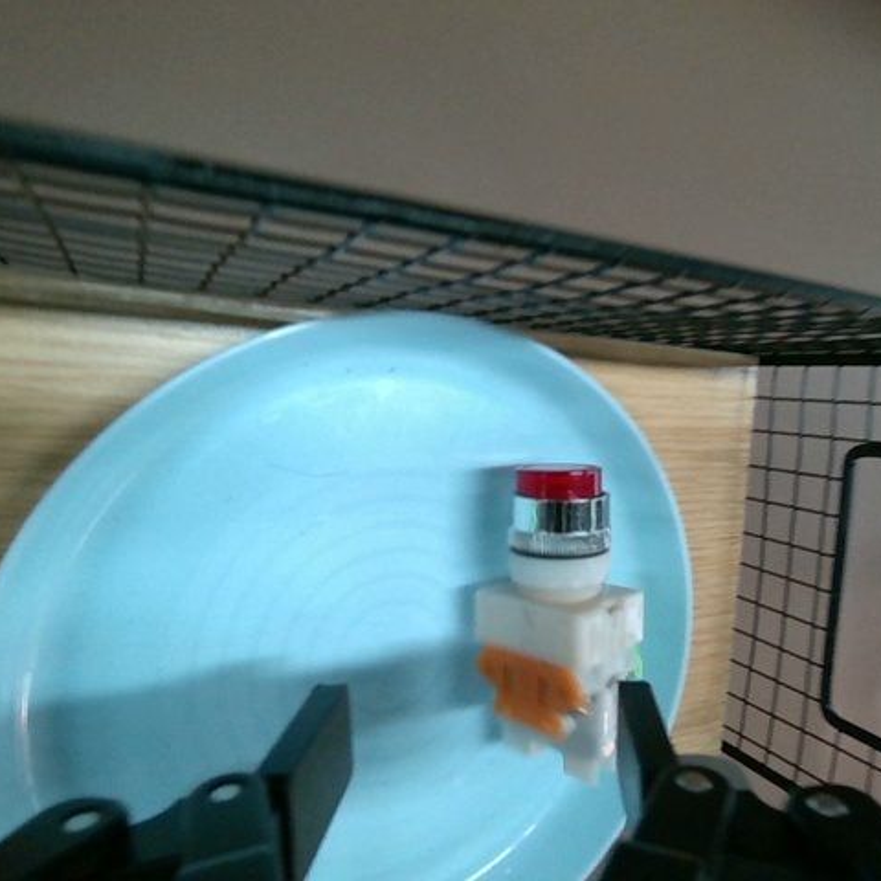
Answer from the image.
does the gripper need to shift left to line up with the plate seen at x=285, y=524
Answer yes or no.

yes

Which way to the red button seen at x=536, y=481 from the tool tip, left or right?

right

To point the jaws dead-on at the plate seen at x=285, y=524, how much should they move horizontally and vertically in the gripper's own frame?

left by 0.05 meters / up by 0.04 meters

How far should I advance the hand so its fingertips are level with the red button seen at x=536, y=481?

0.04 meters

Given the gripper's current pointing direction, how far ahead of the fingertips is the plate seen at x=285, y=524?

0.02 meters

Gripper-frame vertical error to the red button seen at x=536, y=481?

up by 0.05 meters

